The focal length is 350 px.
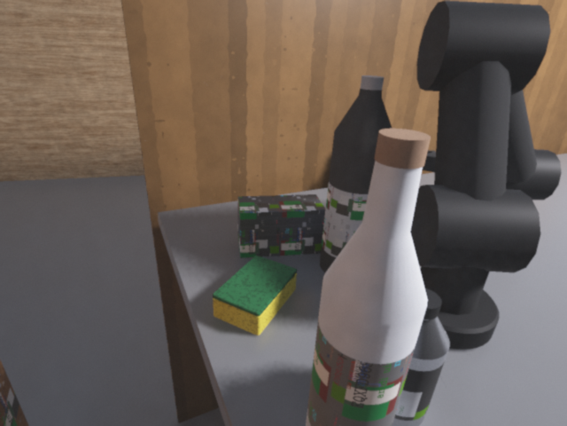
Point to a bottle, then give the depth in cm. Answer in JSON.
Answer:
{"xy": [352, 168], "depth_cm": 49.3}

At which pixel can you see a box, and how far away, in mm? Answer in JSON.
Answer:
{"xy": [280, 224], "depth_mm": 603}

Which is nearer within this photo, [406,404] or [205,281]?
[406,404]

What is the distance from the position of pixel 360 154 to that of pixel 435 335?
0.26 meters

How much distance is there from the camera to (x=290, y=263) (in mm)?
612

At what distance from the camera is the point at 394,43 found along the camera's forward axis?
92.4 cm

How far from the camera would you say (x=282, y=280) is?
50.4 cm

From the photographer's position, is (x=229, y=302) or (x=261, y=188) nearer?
(x=229, y=302)

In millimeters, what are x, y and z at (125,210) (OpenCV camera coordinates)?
(-1165, -16, 2567)

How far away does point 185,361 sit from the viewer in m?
1.07

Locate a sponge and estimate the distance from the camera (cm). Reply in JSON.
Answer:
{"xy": [254, 294], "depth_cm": 47.3}

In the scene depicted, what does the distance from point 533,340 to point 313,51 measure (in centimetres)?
71.9

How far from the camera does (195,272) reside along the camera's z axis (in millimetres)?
574

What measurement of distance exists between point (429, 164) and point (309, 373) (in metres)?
0.56

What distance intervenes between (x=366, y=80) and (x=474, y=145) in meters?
0.16

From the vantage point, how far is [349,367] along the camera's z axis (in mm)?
250

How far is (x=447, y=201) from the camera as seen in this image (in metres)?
0.41

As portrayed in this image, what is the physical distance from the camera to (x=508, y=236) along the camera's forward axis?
1.303 feet

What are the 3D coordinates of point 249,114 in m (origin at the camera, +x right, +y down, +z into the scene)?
(-0.082, -0.234, 0.833)

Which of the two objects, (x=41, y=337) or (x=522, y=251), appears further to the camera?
(x=41, y=337)
